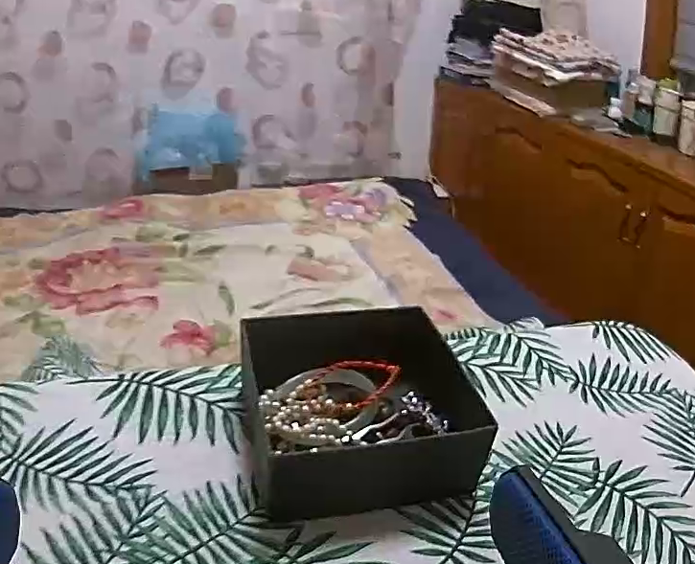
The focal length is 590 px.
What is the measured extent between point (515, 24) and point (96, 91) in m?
1.552

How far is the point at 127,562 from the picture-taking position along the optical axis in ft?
0.883

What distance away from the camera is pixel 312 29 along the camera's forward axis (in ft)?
6.704

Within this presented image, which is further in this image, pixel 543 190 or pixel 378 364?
pixel 543 190

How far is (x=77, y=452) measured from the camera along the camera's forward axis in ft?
1.091

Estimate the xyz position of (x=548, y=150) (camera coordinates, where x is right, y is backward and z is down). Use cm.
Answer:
(64.1, -175.7, -41.1)

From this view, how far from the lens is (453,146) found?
2.287 meters

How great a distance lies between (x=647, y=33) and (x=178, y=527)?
6.818 ft

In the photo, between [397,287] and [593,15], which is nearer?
[397,287]

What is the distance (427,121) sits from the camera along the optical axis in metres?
2.384

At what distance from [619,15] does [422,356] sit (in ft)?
6.514

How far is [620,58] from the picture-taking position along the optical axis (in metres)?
1.865

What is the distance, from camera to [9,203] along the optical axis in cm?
191.0

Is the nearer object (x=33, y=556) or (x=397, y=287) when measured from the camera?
(x=33, y=556)

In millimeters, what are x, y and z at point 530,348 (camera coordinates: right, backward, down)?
(157, -485, 54)

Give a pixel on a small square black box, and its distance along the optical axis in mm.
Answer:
(368, 415), 351 mm

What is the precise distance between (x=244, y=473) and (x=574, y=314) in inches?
62.92

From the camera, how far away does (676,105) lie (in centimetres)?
159.3
